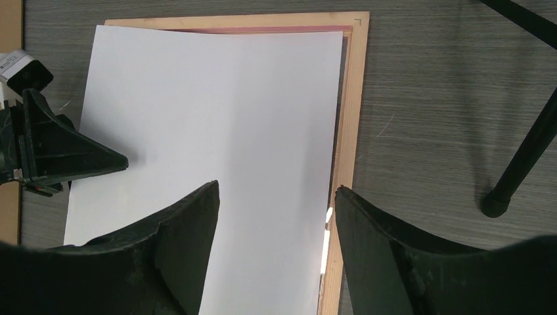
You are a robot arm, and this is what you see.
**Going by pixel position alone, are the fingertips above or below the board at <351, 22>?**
Below.

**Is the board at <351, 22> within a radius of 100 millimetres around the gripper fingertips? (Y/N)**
N.

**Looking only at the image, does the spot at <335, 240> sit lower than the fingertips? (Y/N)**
Y.

